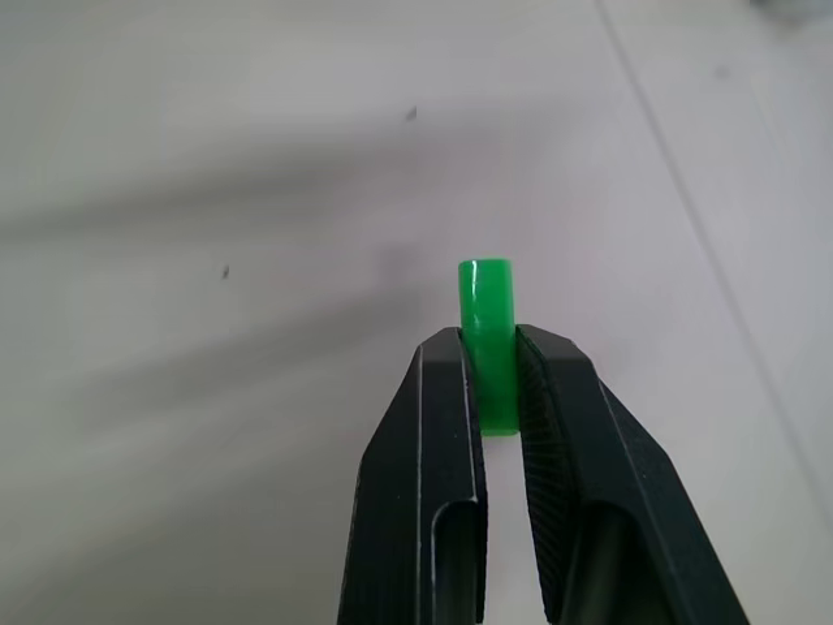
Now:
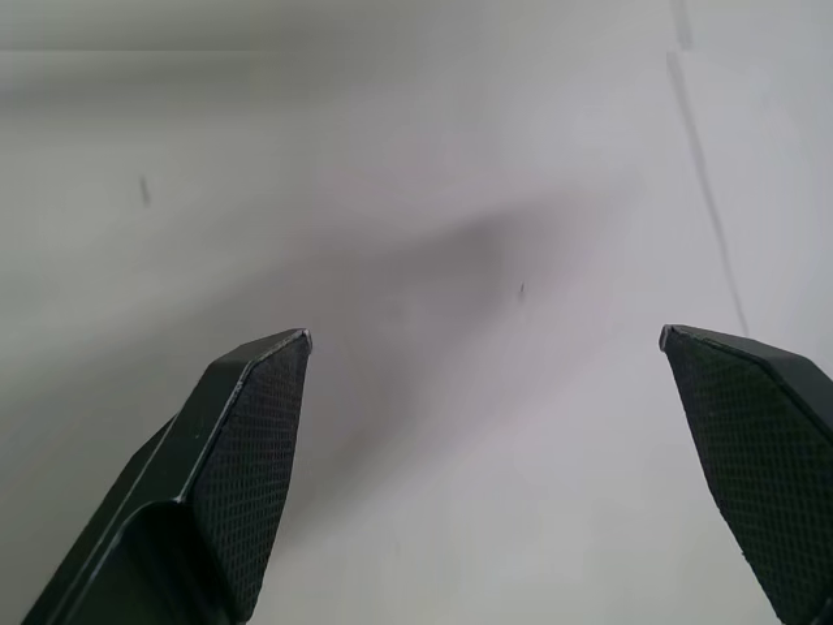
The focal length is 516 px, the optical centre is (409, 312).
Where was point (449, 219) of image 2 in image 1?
hidden
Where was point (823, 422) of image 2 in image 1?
on the gripper
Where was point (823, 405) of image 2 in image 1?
on the gripper
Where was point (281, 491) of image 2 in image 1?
on the gripper
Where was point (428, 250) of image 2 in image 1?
hidden
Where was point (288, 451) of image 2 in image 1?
on the gripper
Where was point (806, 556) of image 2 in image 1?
on the gripper
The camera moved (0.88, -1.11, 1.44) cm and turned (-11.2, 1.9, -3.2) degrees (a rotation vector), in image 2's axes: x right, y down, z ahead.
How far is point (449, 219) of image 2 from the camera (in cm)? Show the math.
In image 1: hidden, so can't triangulate
Depth by eye ≈ 16.2 cm
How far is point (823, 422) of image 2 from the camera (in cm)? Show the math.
In image 1: it moves with the camera, so can't triangulate
Depth by eye ≈ 6.1 cm
